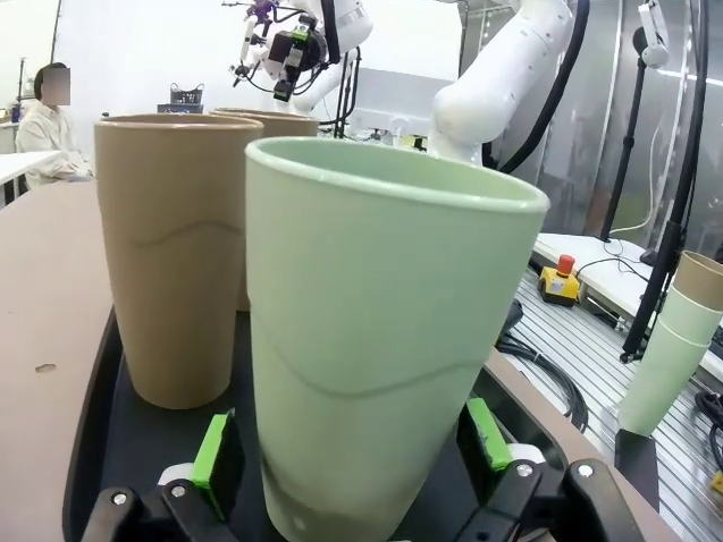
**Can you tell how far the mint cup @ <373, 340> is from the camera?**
I'd say 82 millimeters.

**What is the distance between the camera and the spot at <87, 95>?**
It's 2462 millimeters away.

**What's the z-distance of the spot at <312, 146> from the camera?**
Maybe 123 millimeters.

